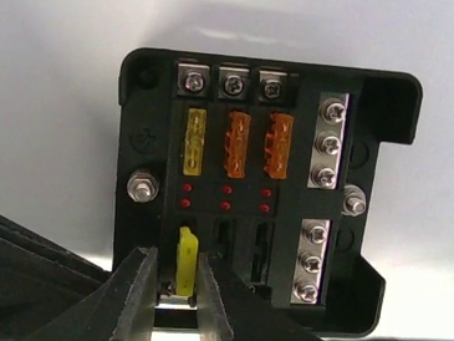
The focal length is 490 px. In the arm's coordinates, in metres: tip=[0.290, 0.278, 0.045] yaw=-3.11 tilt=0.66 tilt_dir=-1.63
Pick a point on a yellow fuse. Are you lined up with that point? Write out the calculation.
Yellow fuse: pixel (197, 116)
Going straight down, the gripper lands at: (166, 253)
Gap right in the image ≈ 0.009 m
Gap up in the image ≈ 0.043 m
Image right, in the arm's axes = (cos(yaw), sin(yaw)) = (cos(-3.11), sin(-3.11)) = (-1.000, -0.032)
Image up, in the arm's axes = (-sin(yaw), cos(yaw)) = (0.032, -1.000)
Move = gap right × image right + gap up × image up = 0.009 × (-1.000, -0.032) + 0.043 × (0.032, -1.000) = (-0.008, -0.043) m
Goal = tip + move = (0.290, 0.278) + (-0.008, -0.043) = (0.282, 0.235) m
Distance to move = √((-0.008)² + (-0.043)²) = 0.044 m
Lined up (within 0.02 m)? 0.044 ≥ 0.02, so no
